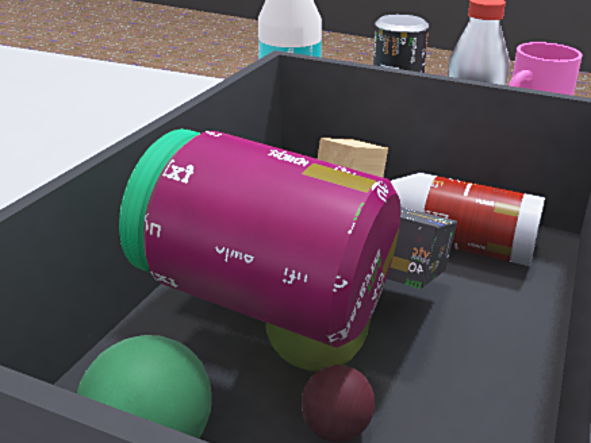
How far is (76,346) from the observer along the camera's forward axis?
1.345 ft

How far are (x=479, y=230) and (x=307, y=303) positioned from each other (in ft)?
0.743

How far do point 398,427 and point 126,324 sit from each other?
0.193 m

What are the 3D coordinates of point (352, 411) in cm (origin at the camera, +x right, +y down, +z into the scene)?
(3.0, 9.8, 33.6)

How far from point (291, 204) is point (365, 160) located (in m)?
0.212

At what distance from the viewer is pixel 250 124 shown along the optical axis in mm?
549

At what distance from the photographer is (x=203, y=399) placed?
33.0 cm

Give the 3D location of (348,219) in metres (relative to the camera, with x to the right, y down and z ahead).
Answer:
(0.024, -0.001, 0.286)

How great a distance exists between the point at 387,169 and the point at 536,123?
139 mm

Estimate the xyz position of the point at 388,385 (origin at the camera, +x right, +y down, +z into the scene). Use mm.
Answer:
(57, 99, 390)

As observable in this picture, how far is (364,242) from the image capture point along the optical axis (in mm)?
286

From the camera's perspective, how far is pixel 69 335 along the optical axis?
0.402m

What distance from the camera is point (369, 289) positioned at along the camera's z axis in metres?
0.324

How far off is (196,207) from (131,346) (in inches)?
3.14

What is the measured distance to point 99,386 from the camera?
1.037 feet

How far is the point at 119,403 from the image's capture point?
12.20 inches

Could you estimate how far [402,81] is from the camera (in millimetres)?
529

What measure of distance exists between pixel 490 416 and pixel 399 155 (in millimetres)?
261
